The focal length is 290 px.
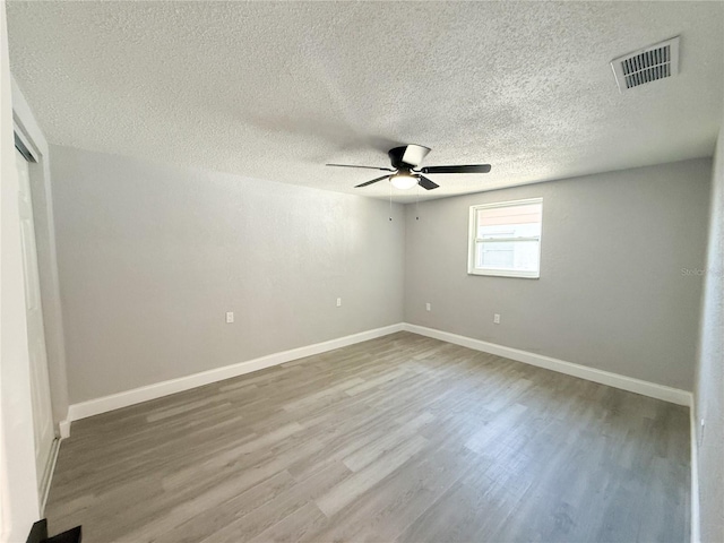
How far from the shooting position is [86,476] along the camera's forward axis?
1849 mm

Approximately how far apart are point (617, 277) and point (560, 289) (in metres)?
0.54

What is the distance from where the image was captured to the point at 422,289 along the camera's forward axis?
500cm

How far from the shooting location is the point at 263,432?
2.30 meters

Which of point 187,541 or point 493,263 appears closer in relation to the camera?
point 187,541

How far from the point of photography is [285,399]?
2803 mm

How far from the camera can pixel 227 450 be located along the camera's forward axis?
210cm

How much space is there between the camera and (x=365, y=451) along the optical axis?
209 cm

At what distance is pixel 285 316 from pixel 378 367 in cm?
136

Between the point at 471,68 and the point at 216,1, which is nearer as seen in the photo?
the point at 216,1

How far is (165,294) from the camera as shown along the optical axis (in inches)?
113

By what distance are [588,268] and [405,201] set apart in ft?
9.05

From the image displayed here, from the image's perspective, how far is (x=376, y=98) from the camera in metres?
1.68

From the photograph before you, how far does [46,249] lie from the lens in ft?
7.04

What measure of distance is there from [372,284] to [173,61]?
12.4 feet

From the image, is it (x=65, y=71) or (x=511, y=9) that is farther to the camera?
(x=65, y=71)

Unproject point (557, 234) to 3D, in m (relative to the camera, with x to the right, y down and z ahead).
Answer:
(2.37, -0.45, 3.49)

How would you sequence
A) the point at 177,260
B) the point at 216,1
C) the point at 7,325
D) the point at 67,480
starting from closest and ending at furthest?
the point at 7,325 < the point at 216,1 < the point at 67,480 < the point at 177,260

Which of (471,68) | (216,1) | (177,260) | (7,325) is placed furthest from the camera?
(177,260)

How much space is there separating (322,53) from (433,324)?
425cm

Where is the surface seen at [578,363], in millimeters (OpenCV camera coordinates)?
(2528, 1076, 3350)

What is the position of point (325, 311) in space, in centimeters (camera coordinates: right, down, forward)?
(-53, 58, 417)

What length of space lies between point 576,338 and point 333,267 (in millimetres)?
3178
